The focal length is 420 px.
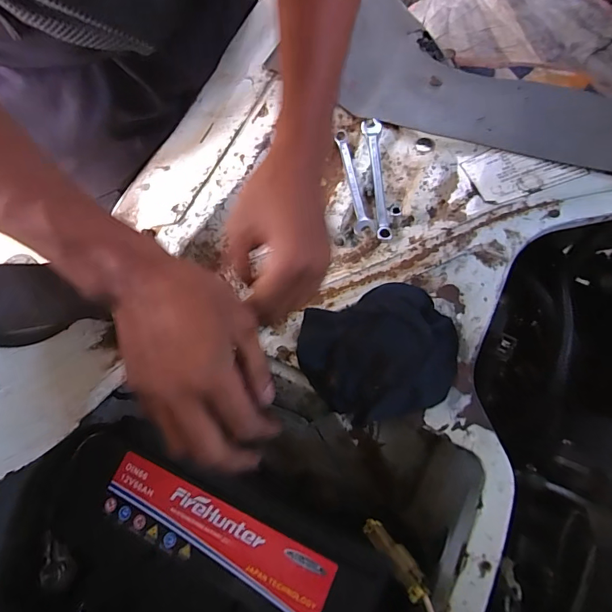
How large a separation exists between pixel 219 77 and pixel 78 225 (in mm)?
362

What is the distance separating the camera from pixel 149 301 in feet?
0.909

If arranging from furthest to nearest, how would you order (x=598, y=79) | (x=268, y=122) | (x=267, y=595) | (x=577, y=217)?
(x=598, y=79) → (x=268, y=122) → (x=577, y=217) → (x=267, y=595)

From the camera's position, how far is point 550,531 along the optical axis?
388 mm

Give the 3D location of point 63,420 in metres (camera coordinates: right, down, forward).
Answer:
(-0.210, 0.099, 0.361)

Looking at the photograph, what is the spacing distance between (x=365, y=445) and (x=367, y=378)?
0.100 m

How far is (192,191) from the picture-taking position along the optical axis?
459mm

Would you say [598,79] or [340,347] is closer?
[340,347]

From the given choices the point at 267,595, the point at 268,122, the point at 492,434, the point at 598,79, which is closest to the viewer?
the point at 267,595

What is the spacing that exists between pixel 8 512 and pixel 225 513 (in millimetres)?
227

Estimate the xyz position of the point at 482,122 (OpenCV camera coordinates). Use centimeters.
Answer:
(20.1, -20.9, 47.7)

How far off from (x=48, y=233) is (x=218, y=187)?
0.737 ft

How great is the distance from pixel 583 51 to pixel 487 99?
16.64 inches

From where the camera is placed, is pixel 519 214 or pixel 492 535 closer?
pixel 492 535

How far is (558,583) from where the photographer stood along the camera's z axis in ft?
1.217

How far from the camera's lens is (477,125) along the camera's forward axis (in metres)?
0.478

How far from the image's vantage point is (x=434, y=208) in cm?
44.8

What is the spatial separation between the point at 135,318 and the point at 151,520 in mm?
186

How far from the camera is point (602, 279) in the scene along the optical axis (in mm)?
465

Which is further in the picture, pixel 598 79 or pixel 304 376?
pixel 598 79

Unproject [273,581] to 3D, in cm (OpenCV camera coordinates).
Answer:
(-2.6, 21.5, 32.6)

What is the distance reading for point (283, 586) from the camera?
0.325m

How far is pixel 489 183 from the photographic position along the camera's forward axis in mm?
442
